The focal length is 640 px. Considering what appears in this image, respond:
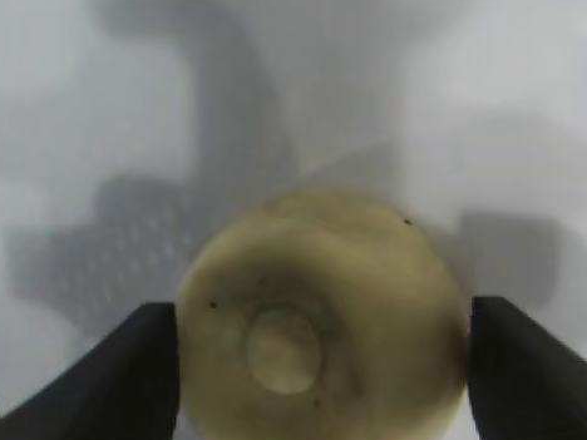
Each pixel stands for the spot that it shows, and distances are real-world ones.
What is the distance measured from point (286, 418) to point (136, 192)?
8.0 centimetres

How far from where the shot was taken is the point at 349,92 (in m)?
0.15

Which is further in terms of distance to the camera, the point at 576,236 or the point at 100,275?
the point at 100,275

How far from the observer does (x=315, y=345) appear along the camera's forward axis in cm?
13.3

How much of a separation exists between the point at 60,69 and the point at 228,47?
5.5 centimetres

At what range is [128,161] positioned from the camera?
0.18 metres

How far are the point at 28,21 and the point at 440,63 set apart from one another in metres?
0.12

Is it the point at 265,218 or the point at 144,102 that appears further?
the point at 144,102

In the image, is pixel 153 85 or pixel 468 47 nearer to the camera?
pixel 468 47

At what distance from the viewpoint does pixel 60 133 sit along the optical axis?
0.622ft

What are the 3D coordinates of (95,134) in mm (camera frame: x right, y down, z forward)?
(-56, -24, 185)

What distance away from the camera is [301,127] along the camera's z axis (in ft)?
0.52

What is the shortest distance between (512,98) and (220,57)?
0.243 feet

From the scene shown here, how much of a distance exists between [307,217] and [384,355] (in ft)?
0.11

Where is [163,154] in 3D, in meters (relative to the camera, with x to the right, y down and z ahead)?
(-0.036, -0.018, 0.177)

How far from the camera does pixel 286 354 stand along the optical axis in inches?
5.34

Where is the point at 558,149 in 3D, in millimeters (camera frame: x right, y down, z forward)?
(57, -15, 137)

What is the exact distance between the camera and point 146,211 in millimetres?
181

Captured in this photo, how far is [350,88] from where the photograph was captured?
0.502ft

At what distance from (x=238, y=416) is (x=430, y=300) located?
0.155 feet

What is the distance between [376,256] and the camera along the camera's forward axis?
0.428 ft
